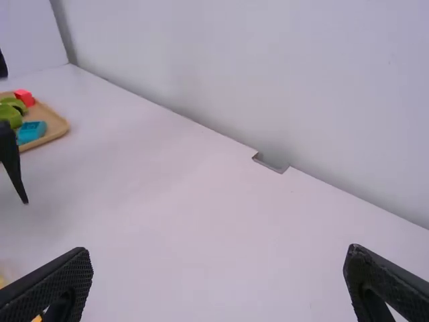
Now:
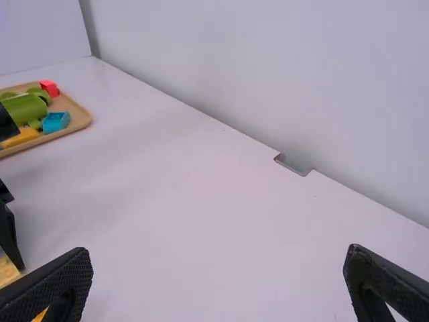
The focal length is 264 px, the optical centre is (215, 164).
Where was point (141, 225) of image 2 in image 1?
[121, 230]
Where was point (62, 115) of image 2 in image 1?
[38, 124]
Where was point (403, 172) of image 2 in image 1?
[372, 164]
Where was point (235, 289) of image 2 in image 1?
[215, 286]
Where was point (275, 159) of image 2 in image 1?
[253, 158]
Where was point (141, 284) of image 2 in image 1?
[122, 288]
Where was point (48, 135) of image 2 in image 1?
[24, 145]
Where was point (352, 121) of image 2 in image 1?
[323, 117]
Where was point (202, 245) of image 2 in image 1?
[182, 246]
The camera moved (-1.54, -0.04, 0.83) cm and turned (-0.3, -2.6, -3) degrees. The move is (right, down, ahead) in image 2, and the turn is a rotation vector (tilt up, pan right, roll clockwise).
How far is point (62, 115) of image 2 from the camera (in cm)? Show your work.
In image 1: (38, 124)
Lens distortion: small
Without the rotation = (38, 124) rotated by (0.3, 2.6, 3) degrees = (57, 115)
Shift in x = 57 - 62 = -5 px, too small to triangulate
Depth by eye ≈ 50.8 cm
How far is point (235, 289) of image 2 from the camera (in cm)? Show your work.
In image 1: (215, 286)
Lens distortion: small
Without the rotation = (215, 286) rotated by (0.3, 2.6, 3) degrees = (221, 285)
Shift in x = 221 - 235 = -14 px
Pixels from centre = 221 - 215 = 6 px
Depth = (focal length × move right - pixels from centre × move ahead) / shift = (264 × (-1.54) - 6 × 0.83) / (-14) = (-406.56 - 4.98) / (-14) = -411.54 / (-14) = 29.4 cm
